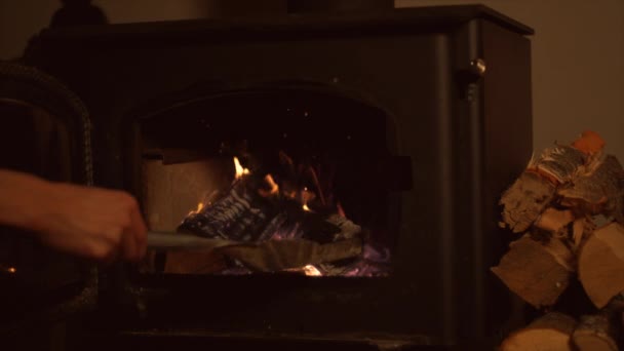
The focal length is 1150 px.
Question: How far away from the viewer does the burning log near (233, 216) sit, in cm?
Answer: about 150 cm

Question: Along the viewing direction, how far away is pixel (430, 185), in cm?
Answer: about 136 cm

Question: Which one is less deep in the scene, pixel (53, 204) or pixel (188, 90)?
Answer: pixel (53, 204)

Question: Estimate the distance from the camera to pixel (154, 161). Report lengths in cm.
Answer: about 153 cm

Question: how far apart the burning log near (233, 216) and pixel (188, 90)
Report lengths in cm.
Answer: about 19 cm

